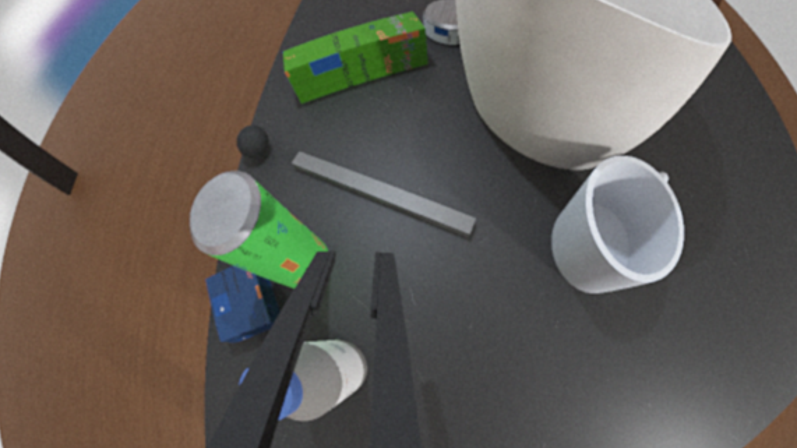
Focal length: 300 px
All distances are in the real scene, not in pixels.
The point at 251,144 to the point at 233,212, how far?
18.1cm.
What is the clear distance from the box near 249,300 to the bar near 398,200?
10.4cm.
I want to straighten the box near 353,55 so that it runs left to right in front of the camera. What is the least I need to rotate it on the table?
17°.
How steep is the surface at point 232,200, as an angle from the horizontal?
0°.
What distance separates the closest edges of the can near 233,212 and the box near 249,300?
1.3cm.
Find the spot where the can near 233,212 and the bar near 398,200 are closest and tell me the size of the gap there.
5.7cm.
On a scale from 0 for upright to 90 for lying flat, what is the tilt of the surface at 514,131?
13°.
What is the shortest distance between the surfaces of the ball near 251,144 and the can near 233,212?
11.0cm.
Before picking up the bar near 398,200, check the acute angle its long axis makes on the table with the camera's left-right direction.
25°.
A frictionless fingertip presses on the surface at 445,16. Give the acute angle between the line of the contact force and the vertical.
0°.
